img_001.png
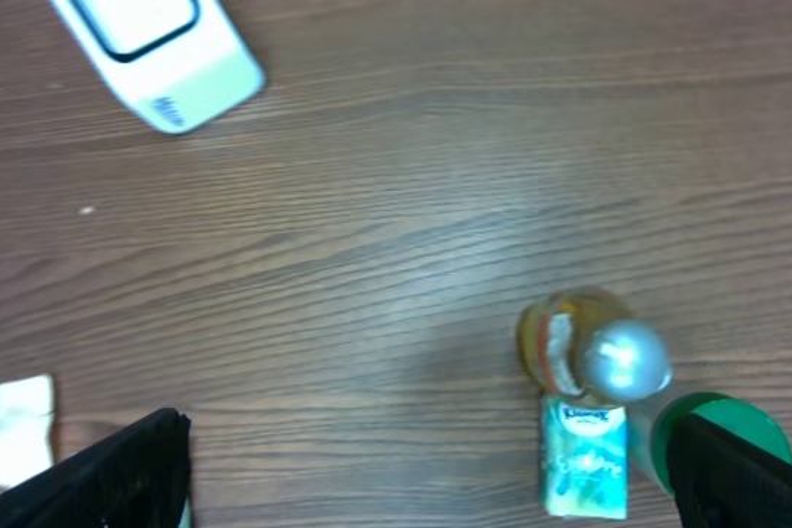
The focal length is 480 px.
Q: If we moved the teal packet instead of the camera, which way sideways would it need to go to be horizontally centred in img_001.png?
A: Left
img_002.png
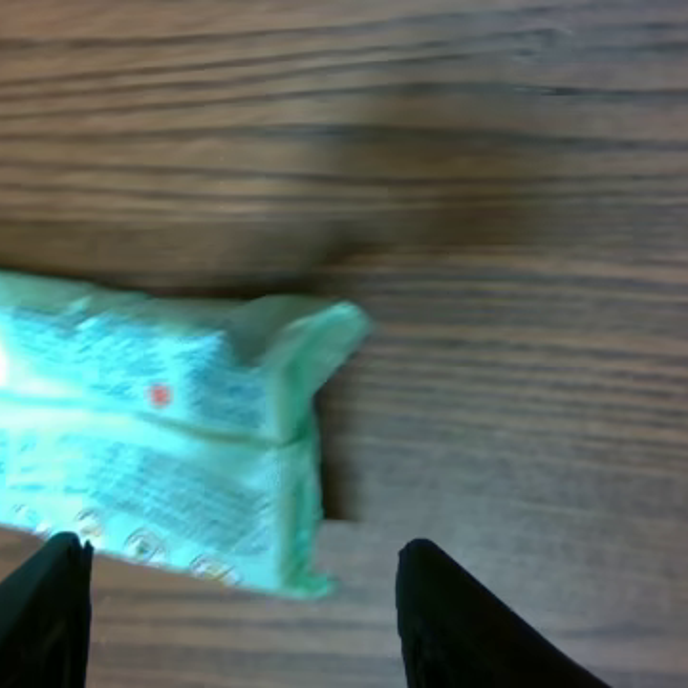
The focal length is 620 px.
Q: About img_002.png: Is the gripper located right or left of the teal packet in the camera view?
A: Right
